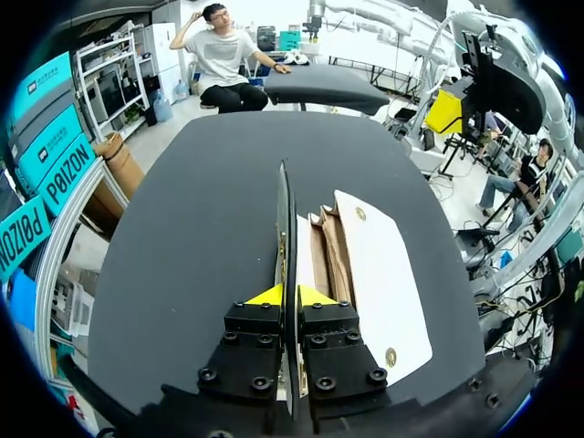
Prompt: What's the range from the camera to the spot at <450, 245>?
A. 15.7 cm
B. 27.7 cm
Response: B

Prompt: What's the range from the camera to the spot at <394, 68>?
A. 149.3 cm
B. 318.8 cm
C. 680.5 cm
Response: B

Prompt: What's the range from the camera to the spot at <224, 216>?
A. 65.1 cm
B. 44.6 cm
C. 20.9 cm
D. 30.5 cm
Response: D

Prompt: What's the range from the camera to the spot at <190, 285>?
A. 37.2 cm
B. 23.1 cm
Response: B

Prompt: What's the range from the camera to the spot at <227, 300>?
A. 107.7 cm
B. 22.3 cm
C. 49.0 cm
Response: B

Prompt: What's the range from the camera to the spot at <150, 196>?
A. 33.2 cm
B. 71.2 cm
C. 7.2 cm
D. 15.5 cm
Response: A

